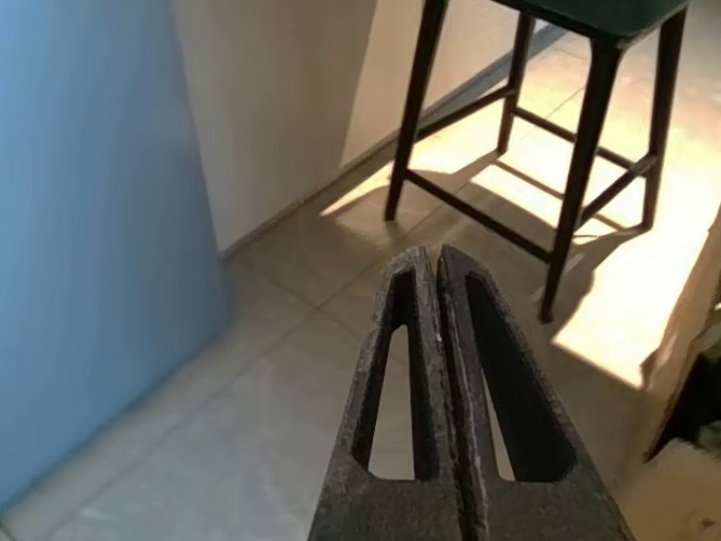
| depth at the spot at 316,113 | 49.8 inches. |
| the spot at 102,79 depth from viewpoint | 31.5 inches. |
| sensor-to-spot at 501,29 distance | 66.3 inches. |
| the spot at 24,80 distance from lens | 28.5 inches. |
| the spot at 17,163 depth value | 29.9 inches. |
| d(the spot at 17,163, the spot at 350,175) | 33.6 inches. |
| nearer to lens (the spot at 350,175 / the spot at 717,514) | The spot at 717,514. |
